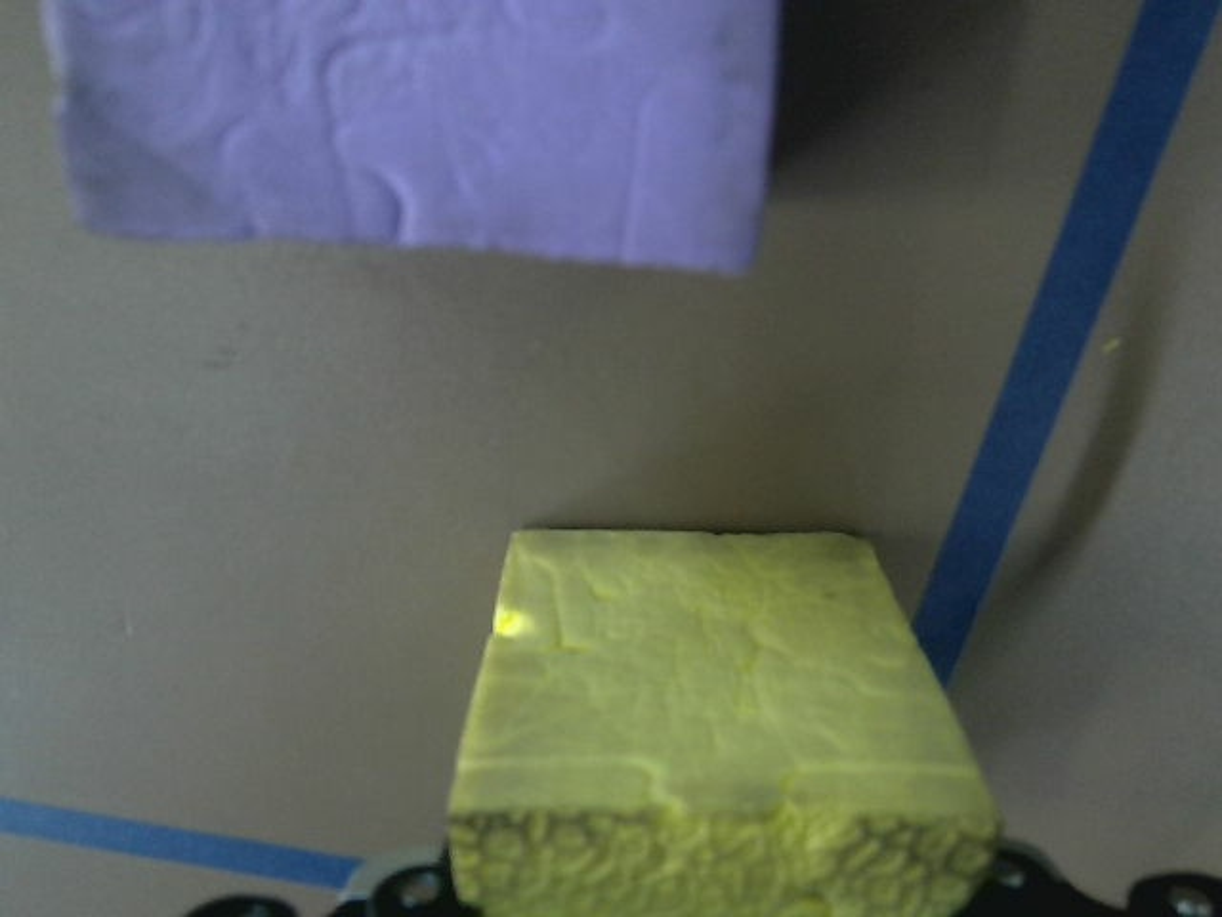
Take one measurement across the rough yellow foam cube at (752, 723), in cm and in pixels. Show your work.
Physical size ≈ 5.9 cm
Opposite edges: (466, 723), (957, 723)
Size in pixels = 957 - 466 = 491 px
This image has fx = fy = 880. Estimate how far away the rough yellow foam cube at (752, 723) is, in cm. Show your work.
Depth = focal length · physical size / size in pixels = 880 · 5.9 / 491 = 10.6 cm
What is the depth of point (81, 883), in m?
0.196
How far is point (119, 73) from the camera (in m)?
0.071
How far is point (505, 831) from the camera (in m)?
0.095
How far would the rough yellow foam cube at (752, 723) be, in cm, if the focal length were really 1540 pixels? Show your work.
Depth = focal length · physical size / size in pixels = 1540 · 5.9 / 491 = 18.5 cm
